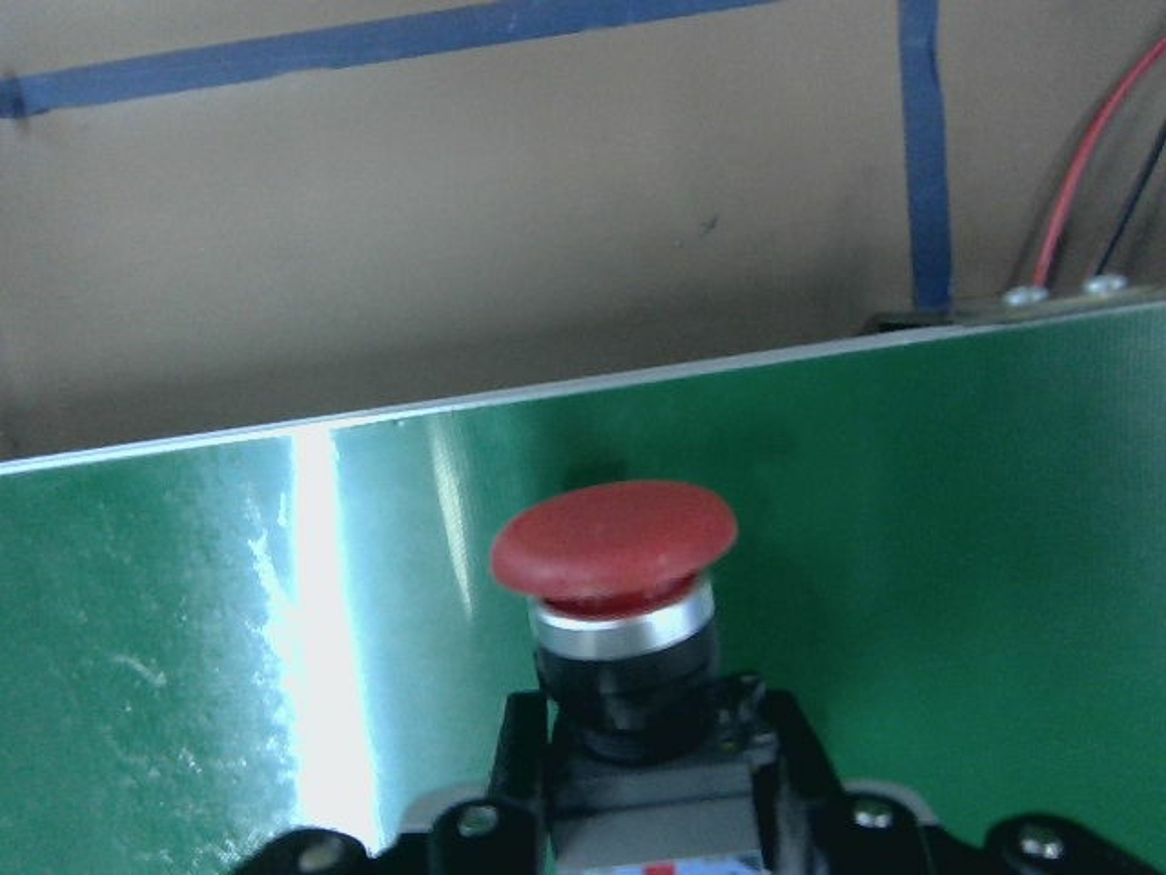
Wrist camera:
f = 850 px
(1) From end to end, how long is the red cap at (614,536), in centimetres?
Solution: Roughly 4.3 cm.
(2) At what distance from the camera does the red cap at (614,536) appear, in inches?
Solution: Close to 5.6 in.
